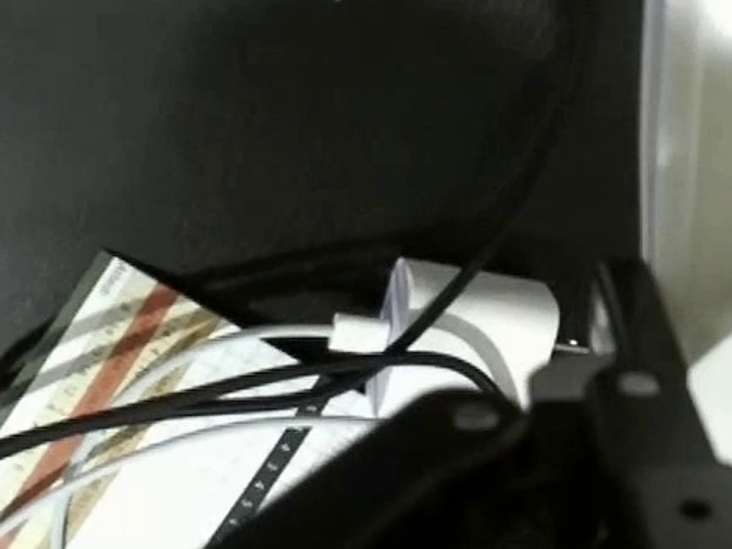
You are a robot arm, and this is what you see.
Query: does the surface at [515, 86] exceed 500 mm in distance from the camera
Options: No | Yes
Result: No
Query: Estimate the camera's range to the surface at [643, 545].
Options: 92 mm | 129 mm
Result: 92 mm
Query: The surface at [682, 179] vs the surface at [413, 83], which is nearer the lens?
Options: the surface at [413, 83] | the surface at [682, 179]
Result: the surface at [682, 179]
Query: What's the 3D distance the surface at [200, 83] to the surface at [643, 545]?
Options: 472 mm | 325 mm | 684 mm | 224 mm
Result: 224 mm
